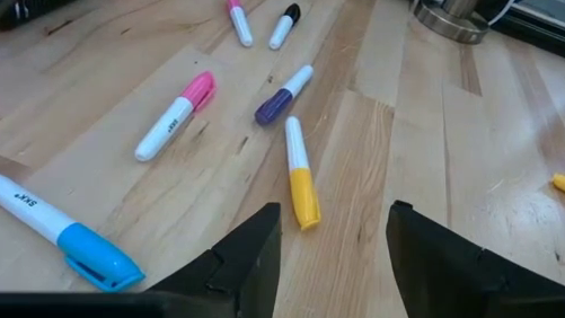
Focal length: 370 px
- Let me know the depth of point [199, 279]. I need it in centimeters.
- About 6.4 cm.
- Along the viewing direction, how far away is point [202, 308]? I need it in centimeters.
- About 4.5 cm.
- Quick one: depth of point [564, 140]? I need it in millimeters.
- About 330 mm.
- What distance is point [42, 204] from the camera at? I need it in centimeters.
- About 16.2 cm.
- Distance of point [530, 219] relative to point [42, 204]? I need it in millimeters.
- About 288 mm.
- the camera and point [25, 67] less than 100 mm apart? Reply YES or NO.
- NO.
